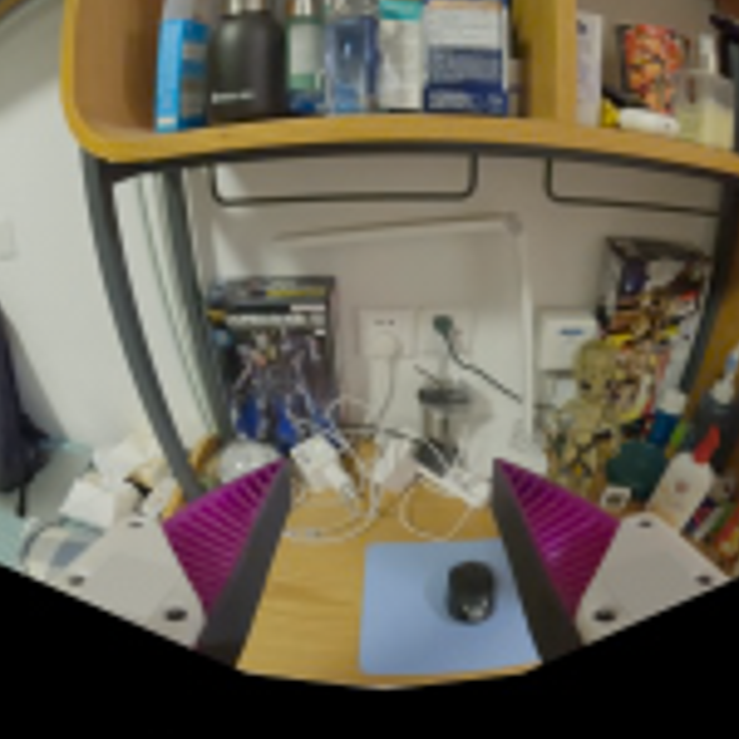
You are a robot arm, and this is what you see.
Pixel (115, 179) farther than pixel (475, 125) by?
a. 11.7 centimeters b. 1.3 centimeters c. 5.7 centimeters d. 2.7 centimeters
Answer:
a
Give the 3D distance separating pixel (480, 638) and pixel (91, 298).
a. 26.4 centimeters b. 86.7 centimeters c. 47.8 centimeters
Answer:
b
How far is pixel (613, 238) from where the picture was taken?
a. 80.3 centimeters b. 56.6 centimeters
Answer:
b
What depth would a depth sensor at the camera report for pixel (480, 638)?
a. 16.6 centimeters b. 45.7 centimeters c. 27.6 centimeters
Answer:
b
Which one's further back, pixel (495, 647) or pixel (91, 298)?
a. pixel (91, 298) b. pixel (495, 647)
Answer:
a
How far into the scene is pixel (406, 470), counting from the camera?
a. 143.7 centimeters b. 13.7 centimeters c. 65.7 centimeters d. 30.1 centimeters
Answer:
c
